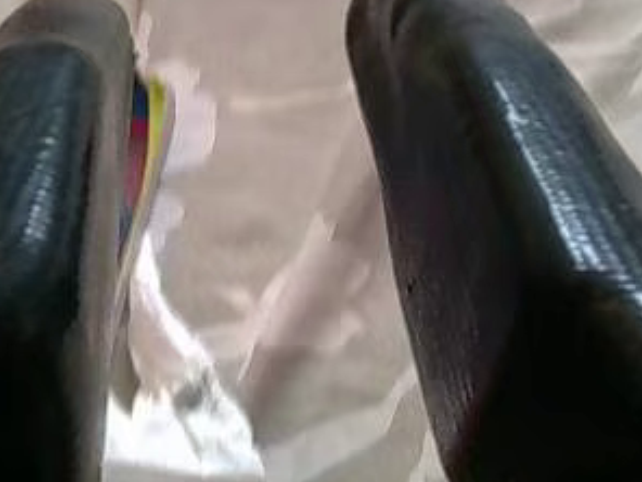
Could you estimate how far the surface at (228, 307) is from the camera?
25.0 cm.
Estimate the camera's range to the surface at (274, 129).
26.9 cm.
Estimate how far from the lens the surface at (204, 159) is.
26.6 cm.
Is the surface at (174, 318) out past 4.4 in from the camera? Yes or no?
Yes.
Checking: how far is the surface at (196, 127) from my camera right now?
26.9 cm.
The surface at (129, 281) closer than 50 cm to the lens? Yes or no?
Yes.
